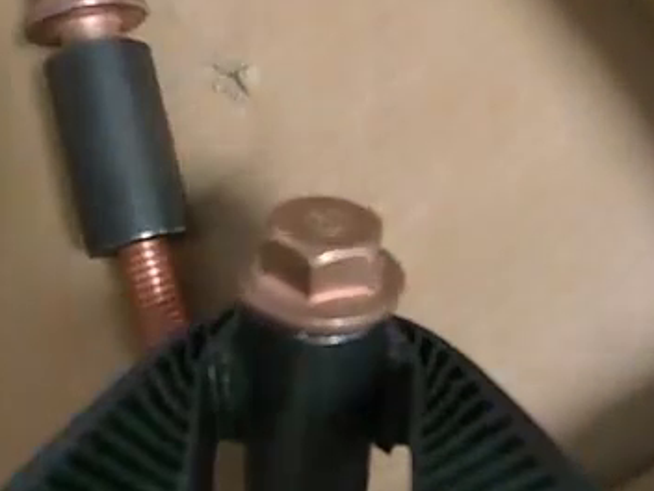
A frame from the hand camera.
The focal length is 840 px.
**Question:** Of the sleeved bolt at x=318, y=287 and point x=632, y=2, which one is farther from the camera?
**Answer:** point x=632, y=2

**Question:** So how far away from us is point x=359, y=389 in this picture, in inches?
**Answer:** Roughly 4.3 inches.

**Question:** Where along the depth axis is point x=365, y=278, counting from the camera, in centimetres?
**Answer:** Around 10.3 centimetres.

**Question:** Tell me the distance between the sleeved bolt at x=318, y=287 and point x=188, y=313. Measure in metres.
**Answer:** Close to 0.052 metres.

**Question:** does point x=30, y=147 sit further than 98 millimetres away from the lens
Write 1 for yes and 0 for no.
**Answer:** 1

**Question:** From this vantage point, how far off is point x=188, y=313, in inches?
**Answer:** About 5.8 inches from the camera.

